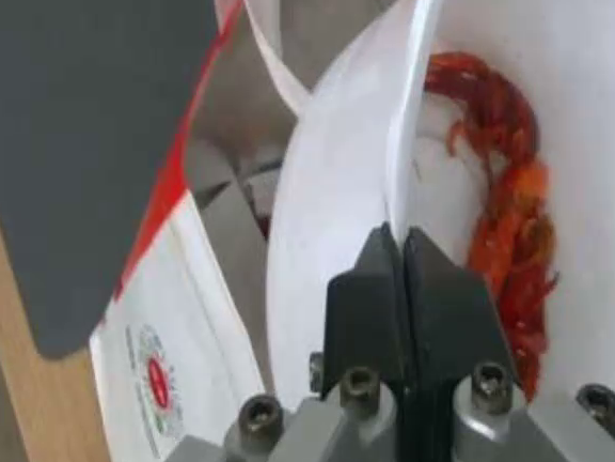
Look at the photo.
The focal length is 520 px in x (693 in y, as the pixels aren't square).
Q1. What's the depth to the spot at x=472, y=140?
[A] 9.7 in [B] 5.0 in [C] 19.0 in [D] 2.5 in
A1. A

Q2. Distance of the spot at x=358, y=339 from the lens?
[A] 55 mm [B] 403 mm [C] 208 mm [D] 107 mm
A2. D

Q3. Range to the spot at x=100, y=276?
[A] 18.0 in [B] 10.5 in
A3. A

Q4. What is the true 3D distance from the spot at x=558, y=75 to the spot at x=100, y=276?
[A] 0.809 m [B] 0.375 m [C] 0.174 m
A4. B

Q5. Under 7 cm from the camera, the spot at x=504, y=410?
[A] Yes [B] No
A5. B

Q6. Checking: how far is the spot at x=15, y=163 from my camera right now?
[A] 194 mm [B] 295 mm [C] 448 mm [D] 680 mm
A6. C

